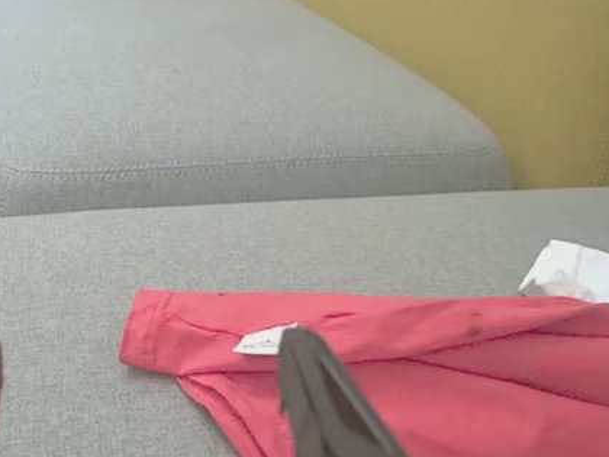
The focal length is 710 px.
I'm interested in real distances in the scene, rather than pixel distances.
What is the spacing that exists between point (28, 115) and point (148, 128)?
125mm

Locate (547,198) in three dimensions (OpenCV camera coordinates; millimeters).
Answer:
(173, -21, 578)

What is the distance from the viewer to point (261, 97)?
29.94 inches

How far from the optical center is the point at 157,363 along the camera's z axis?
1.039ft

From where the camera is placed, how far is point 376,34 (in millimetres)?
1138

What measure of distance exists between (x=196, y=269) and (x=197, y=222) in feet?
0.23

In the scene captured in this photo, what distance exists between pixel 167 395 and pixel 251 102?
1.578 ft

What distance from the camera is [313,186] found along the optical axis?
2.333 feet

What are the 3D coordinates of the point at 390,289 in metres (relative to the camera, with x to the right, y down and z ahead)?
(0.046, 0.034, 0.414)

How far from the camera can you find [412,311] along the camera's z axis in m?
0.33

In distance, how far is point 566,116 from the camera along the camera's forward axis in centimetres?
81.3

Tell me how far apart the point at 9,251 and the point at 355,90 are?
0.49 meters

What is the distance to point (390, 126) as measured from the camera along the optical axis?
768 mm

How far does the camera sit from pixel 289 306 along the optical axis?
0.35 m

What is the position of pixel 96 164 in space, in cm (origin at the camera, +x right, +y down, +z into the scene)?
(-19.0, -6.1, 63.8)

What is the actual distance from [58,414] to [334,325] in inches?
5.09

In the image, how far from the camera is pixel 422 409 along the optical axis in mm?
309

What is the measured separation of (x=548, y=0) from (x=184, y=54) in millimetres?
383
